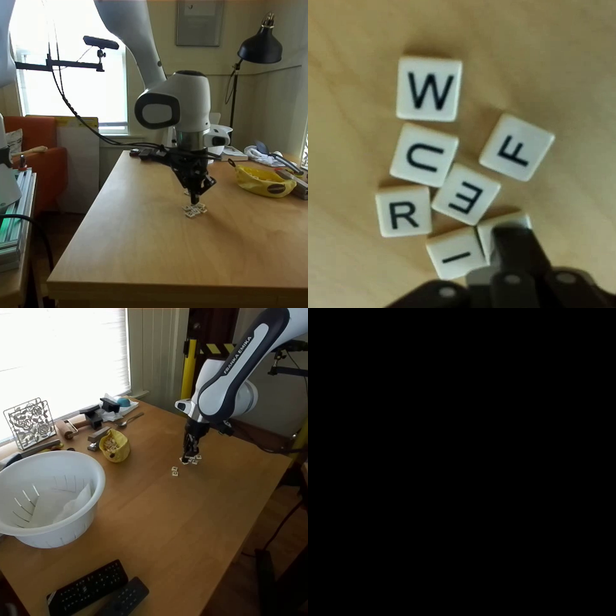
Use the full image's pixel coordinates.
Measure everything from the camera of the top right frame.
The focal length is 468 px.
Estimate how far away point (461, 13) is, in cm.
13.5
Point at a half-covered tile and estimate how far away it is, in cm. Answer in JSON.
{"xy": [495, 224], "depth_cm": 16.9}
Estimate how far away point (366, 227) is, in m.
0.17
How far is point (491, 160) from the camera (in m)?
0.15
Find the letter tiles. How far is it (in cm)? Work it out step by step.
Position in the image: (423, 154)
Edge pixels: (396, 148), (451, 164)
Apparent size = √((451 − 396)² + (164 − 148)²) = 57 px
Real size ≈ 1.9 cm
Depth = focal length × real size ÷ apparent size = 468 × 1.9 ÷ 57 = 15.6 cm
